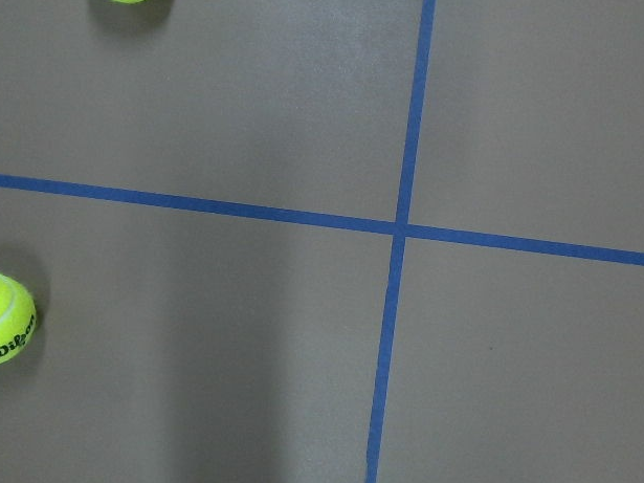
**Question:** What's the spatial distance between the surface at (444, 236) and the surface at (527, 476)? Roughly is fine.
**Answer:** Close to 20 centimetres.

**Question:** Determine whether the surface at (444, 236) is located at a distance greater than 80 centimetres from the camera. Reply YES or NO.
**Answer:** NO

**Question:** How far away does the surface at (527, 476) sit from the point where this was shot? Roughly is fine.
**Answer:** That's 38 centimetres.

